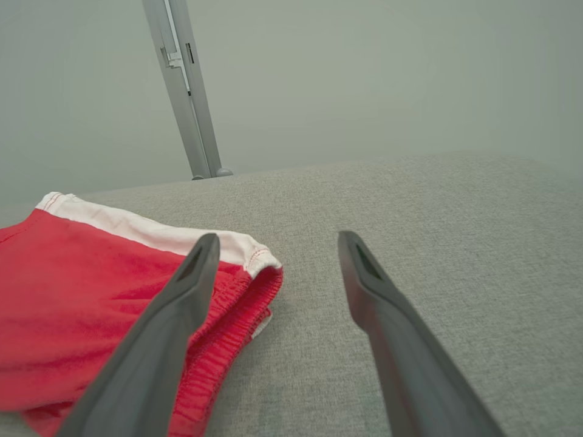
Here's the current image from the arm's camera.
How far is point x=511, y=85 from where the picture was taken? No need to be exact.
It's about 65 cm away.
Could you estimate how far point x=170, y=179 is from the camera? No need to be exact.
Approximately 68 cm.
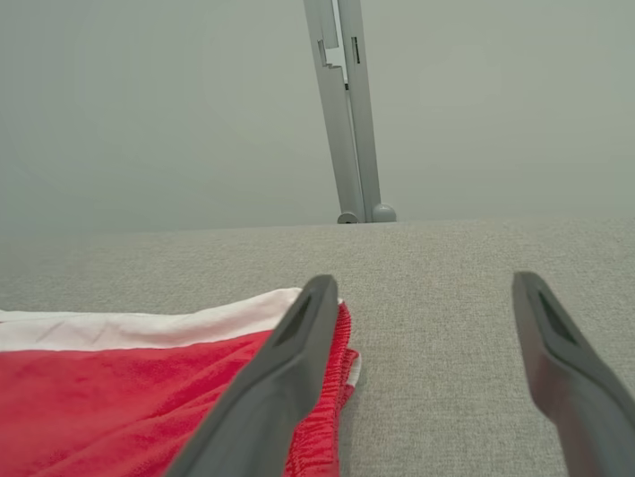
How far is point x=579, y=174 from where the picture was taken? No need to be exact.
It's about 64 cm away.
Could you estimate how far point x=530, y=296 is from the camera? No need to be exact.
Approximately 9 cm.
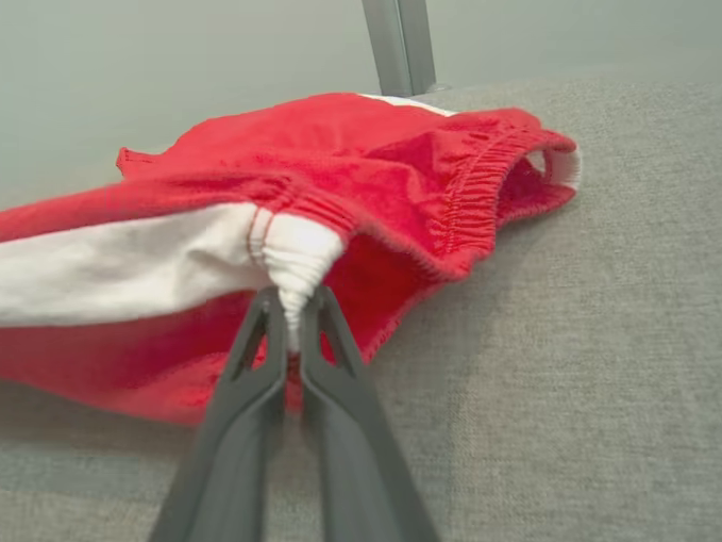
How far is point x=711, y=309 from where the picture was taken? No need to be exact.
It's about 19 cm away.
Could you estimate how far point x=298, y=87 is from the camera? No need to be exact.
Approximately 70 cm.
